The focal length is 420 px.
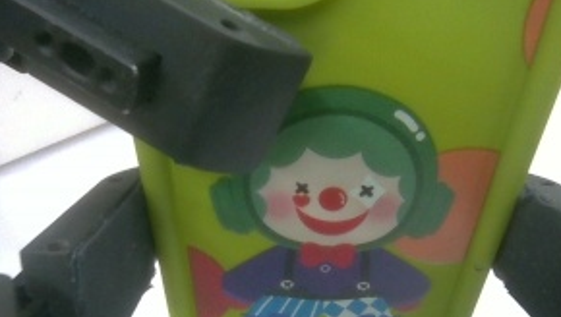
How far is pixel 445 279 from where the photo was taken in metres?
0.08

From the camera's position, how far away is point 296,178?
84 mm

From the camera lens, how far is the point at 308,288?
8.5 centimetres

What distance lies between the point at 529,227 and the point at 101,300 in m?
0.07

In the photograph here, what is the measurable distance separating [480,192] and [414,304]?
29mm

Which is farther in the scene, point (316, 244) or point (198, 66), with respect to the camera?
point (316, 244)

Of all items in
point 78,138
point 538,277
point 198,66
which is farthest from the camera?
point 78,138

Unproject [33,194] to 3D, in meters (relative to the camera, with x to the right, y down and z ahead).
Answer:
(-0.143, 0.021, 0.243)

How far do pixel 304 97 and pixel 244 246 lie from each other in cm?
3.9

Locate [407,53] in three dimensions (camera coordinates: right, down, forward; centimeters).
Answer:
(1.9, -1.6, 6.3)

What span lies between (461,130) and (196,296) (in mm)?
61

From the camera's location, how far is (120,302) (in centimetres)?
7.2

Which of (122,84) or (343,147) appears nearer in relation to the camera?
(122,84)

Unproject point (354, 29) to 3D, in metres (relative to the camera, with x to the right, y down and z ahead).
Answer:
(0.011, -0.019, 0.062)

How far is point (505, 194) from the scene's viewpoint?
2.94 inches

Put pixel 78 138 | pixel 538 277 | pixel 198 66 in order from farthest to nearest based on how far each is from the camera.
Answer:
1. pixel 78 138
2. pixel 538 277
3. pixel 198 66

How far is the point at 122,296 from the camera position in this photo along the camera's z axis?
7.3 centimetres

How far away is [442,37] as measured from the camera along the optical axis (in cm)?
6.2

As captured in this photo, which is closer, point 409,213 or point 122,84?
point 122,84

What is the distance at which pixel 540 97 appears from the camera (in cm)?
6.5

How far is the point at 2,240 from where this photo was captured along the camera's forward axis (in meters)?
0.22

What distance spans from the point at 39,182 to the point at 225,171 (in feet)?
0.76
